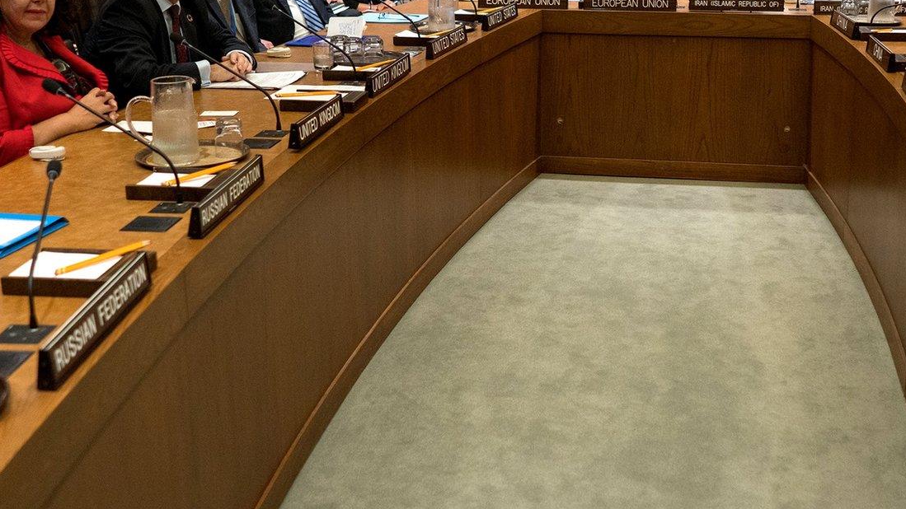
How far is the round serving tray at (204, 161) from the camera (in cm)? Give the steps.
Opposite edges: (136, 163), (245, 153)
Actual size ≈ 20.1 cm
Apparent size = √((245 - 136)² + (163 - 153)²) = 109 px
Focal length ≈ 1300 px
Distance from the camera = focal length · actual size / apparent size = 1300 · 20.1 / 109 = 239.7 cm
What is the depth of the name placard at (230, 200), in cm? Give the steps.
Opposite edges: (188, 229), (262, 162)
Actual size ≈ 16.0 cm
Apparent size = √((262 - 188)² + (229 - 162)²) = 100 px
Distance from the camera = focal length · actual size / apparent size = 1300 · 16.0 / 100 = 208.0 cm
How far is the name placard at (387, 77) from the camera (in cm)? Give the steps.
Opposite edges: (361, 82), (411, 55)
Actual size ≈ 14.1 cm
Apparent size = √((411 - 361)² + (82 - 55)²) = 57 px
Distance from the camera = focal length · actual size / apparent size = 1300 · 14.1 / 57 = 321.6 cm
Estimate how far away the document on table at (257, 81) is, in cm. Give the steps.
Opposite edges: (211, 83), (299, 79)
Actual size ≈ 22.2 cm
Apparent size = √((299 - 211)² + (83 - 79)²) = 88 px
Distance from the camera = focal length · actual size / apparent size = 1300 · 22.2 / 88 = 328.0 cm
